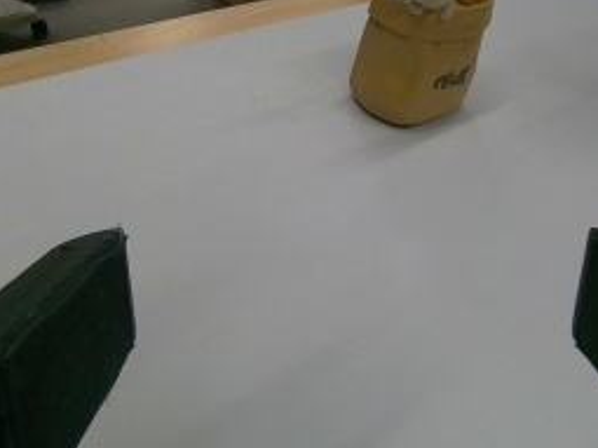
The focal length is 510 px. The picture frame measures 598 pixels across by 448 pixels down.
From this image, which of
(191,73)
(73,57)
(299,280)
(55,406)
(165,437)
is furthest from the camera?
(73,57)

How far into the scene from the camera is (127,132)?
318 millimetres

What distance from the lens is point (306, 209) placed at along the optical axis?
27.6 cm

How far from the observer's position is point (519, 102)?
0.373 metres

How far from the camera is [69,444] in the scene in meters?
0.072

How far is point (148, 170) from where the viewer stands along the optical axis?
29.3 centimetres

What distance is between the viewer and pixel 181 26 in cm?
47.6

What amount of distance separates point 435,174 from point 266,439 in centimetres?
18.6

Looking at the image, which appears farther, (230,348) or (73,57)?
(73,57)

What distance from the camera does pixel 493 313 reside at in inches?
9.12

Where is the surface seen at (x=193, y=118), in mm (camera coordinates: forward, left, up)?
(334, 69, 69)

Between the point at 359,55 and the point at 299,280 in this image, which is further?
the point at 359,55

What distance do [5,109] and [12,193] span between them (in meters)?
0.091

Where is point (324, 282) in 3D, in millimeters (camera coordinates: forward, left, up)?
(239, -12, -28)

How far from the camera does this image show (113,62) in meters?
0.384

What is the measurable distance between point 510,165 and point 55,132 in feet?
0.929

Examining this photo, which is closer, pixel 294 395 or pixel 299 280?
pixel 294 395

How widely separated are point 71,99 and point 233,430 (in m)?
0.258

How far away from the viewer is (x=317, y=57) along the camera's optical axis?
0.406 metres

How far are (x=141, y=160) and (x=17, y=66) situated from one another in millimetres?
197

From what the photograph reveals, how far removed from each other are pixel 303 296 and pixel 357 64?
7.03 inches

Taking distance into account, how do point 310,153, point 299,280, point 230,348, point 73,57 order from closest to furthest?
point 230,348 → point 299,280 → point 310,153 → point 73,57

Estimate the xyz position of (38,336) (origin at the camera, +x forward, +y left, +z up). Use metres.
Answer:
(0.064, 0.033, -0.014)
